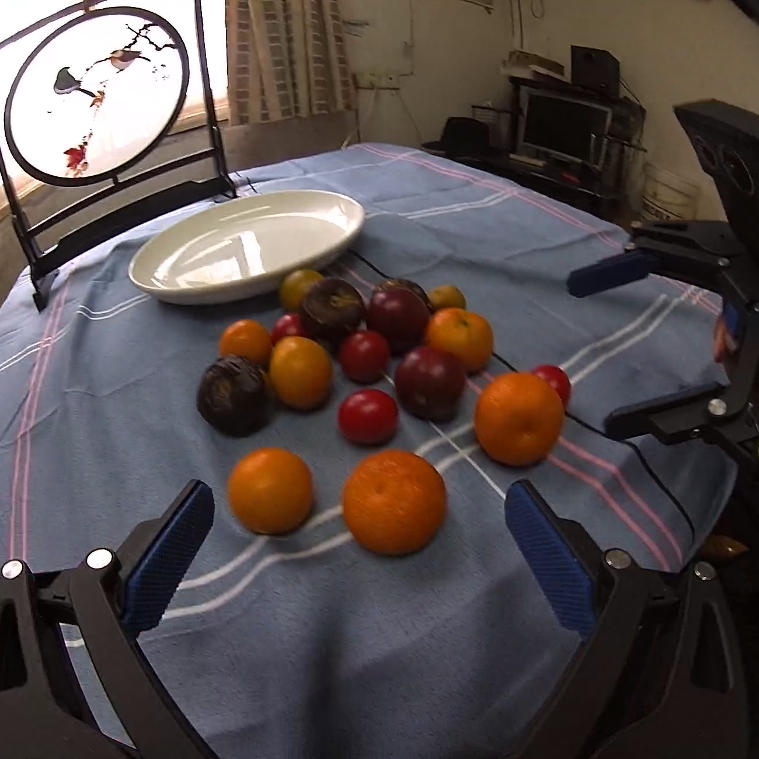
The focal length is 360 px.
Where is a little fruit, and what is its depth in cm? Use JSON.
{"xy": [365, 351], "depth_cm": 20.1}
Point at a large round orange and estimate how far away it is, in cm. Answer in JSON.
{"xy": [394, 499], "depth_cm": 12.9}
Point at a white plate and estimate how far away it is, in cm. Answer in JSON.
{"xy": [232, 251], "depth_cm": 35.6}
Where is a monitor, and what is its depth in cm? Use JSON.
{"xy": [560, 125], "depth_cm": 102.8}
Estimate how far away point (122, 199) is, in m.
0.881
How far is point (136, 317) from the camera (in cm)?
28.9
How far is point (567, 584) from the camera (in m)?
0.064
